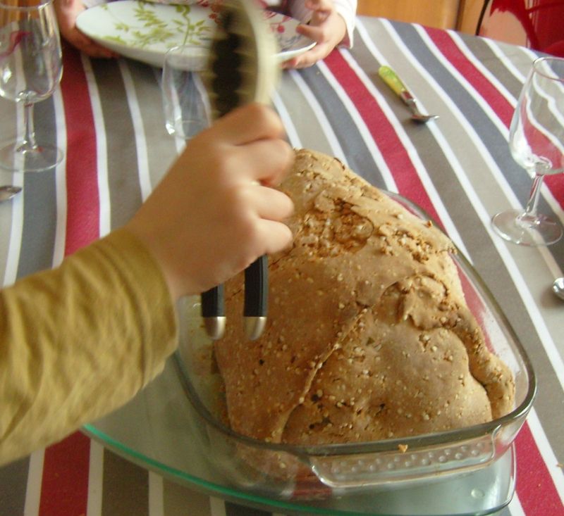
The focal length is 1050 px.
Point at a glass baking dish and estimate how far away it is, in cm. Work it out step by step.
Position in the image: (352, 457)
Opposite edges: (197, 434), (532, 400)
Apparent size = √((532 − 197)² + (434 − 400)²) = 337 px
True size ≈ 24.0 cm
Distance = focal length × true size ÷ apparent size = 1050 × 24.0 ÷ 337 = 74.8 cm
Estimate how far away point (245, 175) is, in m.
0.715
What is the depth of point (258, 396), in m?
0.773
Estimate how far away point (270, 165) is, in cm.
71.7
